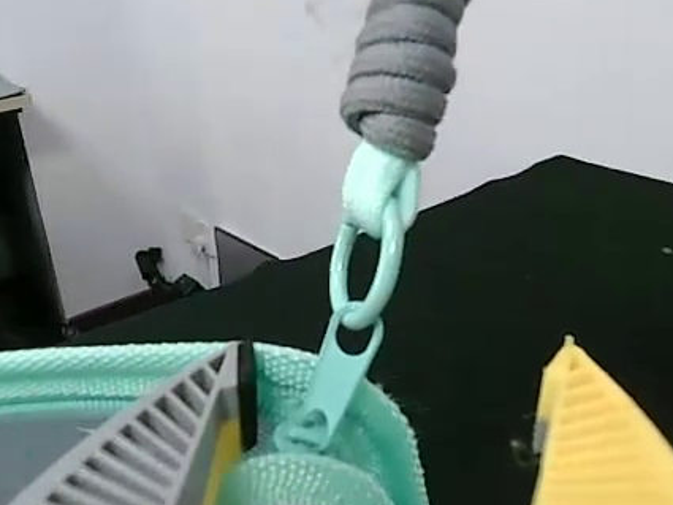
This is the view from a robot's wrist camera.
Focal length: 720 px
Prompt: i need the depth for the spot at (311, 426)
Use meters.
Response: 0.146 meters

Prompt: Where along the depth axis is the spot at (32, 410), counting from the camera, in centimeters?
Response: 15.2 centimeters

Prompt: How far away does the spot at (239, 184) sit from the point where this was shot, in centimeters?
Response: 154.5 centimeters

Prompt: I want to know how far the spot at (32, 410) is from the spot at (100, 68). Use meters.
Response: 1.783 meters

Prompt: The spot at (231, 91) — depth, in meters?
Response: 1.434 meters

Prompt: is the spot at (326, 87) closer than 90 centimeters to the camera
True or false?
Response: false

